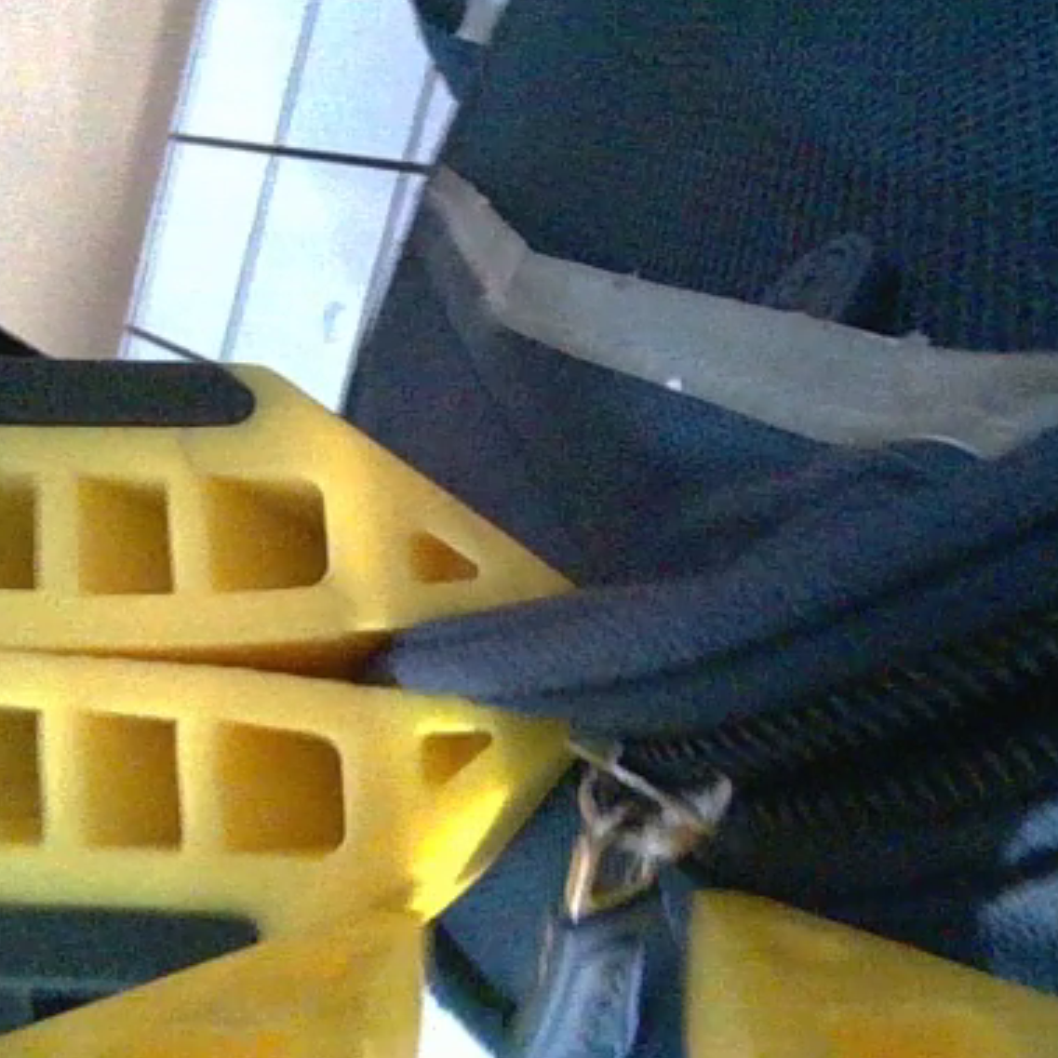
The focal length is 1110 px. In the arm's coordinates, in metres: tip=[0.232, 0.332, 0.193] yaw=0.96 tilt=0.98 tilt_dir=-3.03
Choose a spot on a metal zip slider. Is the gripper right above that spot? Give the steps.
Metal zip slider: pixel (570, 1034)
Going straight down, the gripper lands at: (577, 952)
Error right in the picture ≈ -0.004 m
Error up in the picture ≈ -0.008 m
Picture right, in the arm's axes = (cos(yaw), sin(yaw)) = (cos(0.96), sin(0.96)) = (0.574, 0.819)
Picture up, in the arm's axes = (-sin(yaw), cos(yaw)) = (-0.819, 0.574)
Move = error right × picture right + error up × picture up = -0.004 × (0.574, 0.819) + (-0.008) × (-0.819, 0.574) = (0.004, -0.008) m
Goal = tip + move = (0.232, 0.332) + (0.004, -0.008) = (0.236, 0.324) m
Distance to move = √(0.004² + (-0.008)²) = 0.009 m
Lined up (within 0.02 m)? 0.009 < 0.02, so yes
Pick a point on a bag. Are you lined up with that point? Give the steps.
Bag: pixel (1056, 713)
Going straight down, the gripper lands at: (577, 952)
Error right in the picture ≈ 0.041 m
Error up in the picture ≈ 0.018 m
Picture right, in the arm's axes = (cos(yaw), sin(yaw)) = (cos(0.96), sin(0.96)) = (0.574, 0.819)
Picture up, in the arm's axes = (-sin(yaw), cos(yaw)) = (-0.819, 0.574)
Move = error right × picture right + error up × picture up = 0.041 × (0.574, 0.819) + 0.018 × (-0.819, 0.574) = (0.009, 0.044) m
Goal = tip + move = (0.232, 0.332) + (0.009, 0.044) = (0.241, 0.376) m
Distance to move = √(0.009² + 0.044²) = 0.045 m
Lined up (within 0.02 m)? 0.045 ≥ 0.02, so no
